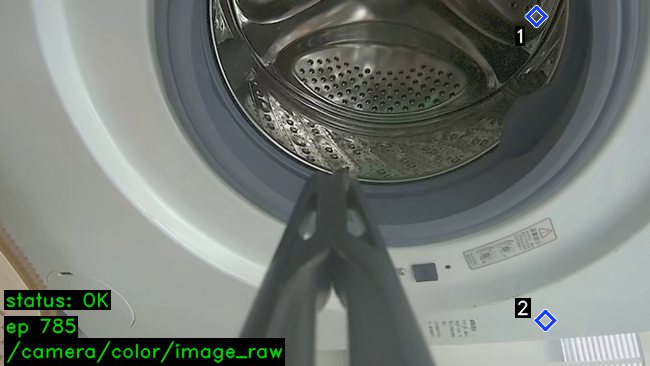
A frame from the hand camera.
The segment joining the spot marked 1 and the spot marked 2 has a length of 430 mm.
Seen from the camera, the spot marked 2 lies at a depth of 399 mm.
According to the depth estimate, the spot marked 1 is 587 mm from the camera.
